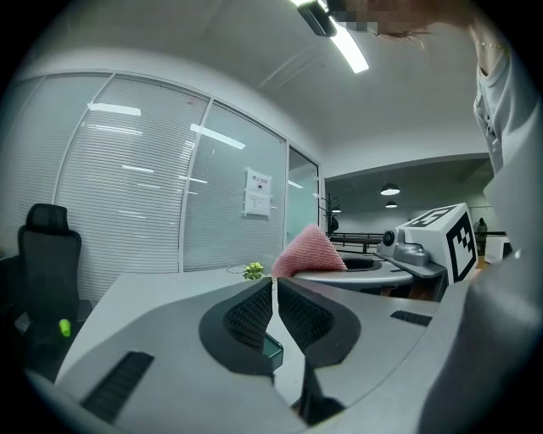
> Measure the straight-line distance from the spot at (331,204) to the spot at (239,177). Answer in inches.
approx. 65.7 inches
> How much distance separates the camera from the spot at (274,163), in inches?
approx. 56.3 inches
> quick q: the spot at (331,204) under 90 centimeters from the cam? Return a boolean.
false
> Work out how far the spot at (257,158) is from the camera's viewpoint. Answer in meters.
approx. 1.271 meters
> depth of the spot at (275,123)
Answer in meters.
approx. 1.468 meters
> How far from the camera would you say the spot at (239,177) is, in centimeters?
approx. 113.4 centimeters
